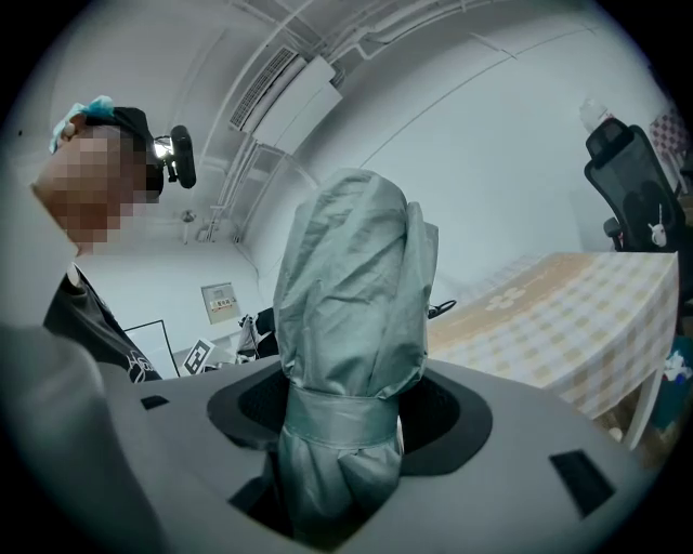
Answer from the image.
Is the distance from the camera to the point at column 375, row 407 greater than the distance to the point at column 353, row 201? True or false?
false
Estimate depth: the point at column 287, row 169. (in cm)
175.6 centimeters
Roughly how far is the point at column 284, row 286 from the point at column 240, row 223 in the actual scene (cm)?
283.3 centimeters
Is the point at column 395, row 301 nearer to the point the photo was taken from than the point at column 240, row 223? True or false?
true
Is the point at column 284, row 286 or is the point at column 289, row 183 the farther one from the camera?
the point at column 289, row 183
